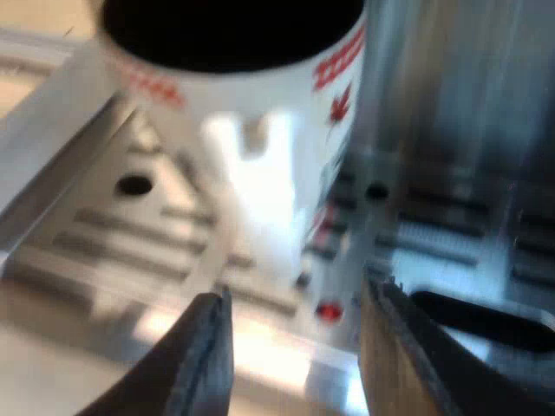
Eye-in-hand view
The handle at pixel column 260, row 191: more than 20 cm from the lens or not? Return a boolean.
False

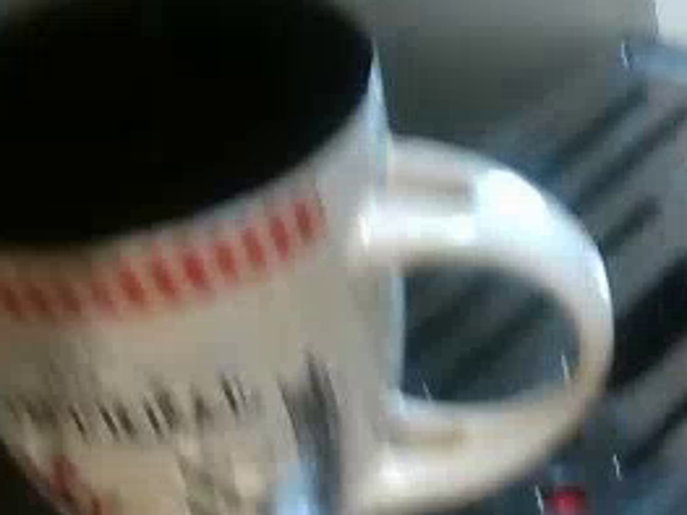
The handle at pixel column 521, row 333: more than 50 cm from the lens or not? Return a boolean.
False

